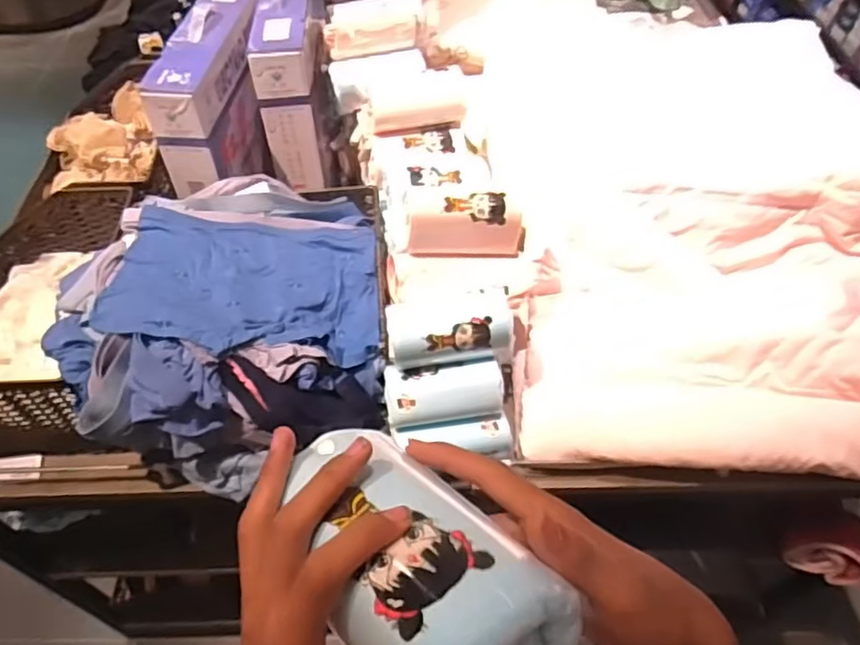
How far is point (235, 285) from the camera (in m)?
0.87
